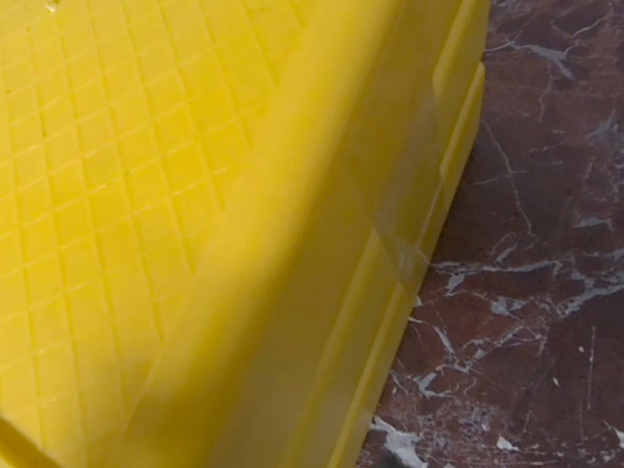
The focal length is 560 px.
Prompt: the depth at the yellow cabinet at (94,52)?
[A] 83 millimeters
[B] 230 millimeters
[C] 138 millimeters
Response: C

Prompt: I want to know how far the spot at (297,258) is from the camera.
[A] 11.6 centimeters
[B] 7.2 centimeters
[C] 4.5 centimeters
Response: A

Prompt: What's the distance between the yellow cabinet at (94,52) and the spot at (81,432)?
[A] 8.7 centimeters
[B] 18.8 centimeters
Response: A

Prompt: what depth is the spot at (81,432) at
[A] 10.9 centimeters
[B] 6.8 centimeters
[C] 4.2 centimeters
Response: A

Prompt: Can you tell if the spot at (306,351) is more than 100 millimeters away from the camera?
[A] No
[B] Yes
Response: B

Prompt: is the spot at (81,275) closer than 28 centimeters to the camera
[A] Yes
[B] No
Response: A

